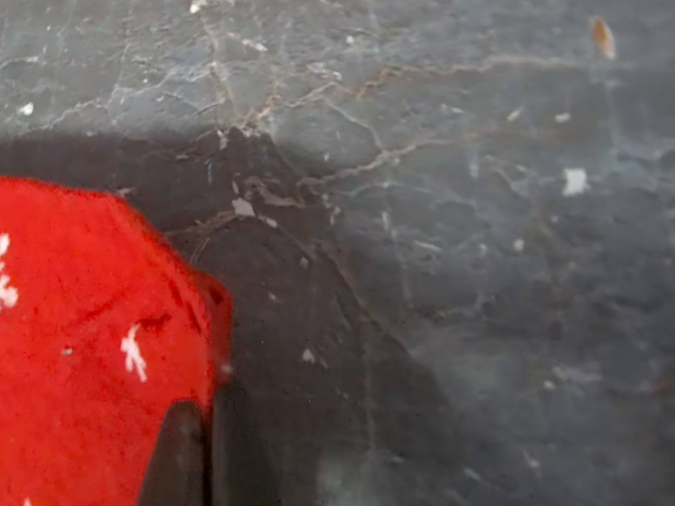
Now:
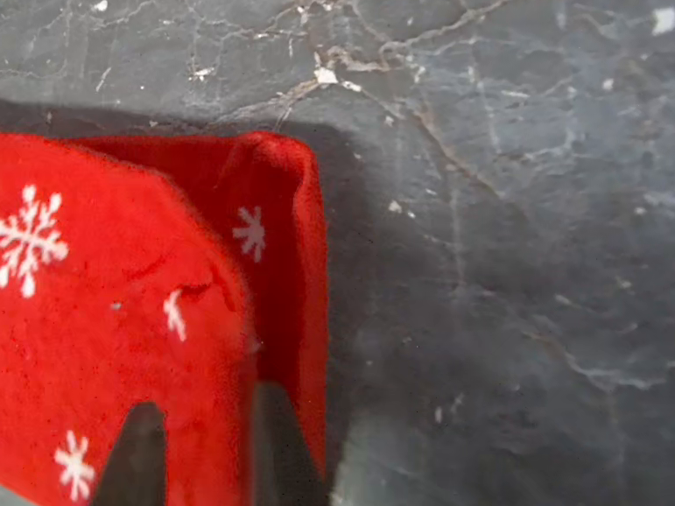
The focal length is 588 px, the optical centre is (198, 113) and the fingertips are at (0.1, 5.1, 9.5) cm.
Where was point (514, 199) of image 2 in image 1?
[425, 359]
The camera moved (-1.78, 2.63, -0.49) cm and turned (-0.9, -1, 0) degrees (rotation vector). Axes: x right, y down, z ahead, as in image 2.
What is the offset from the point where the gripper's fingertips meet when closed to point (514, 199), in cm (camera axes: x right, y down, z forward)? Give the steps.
In image 1: (425, 359)
Lens distortion: small
Corrected for the turn = (425, 359) rotated by (0.9, 1, 0) degrees = (435, 350)
Shift in y = 350 - 199 = 151 px
Pixels from centre = 350 - 113 = 237 px
Depth = (focal length * move down - pixels from centre * move ahead) / shift = (588 * 2.63 - 237 * (-0.49)) / 151 = (1546.44 - (-116.13)) / 151 = 1662.57 / 151 = 11.0 cm
Right of the camera = (x - centre x) * depth / focal length = (514 - 198) * 11.0 / 588 = 5.9 cm
Down from the camera = (y - centre y) * depth / focal length = (199 - 113) * 11.0 / 588 = 1.6 cm
From the fingertips = (right, down, depth) - fingertips = (5.9, 1.6, 11.0) - (0.1, 5.1, 9.5) = (5.8, -3.5, 1.5) cm
Between the fingers? no
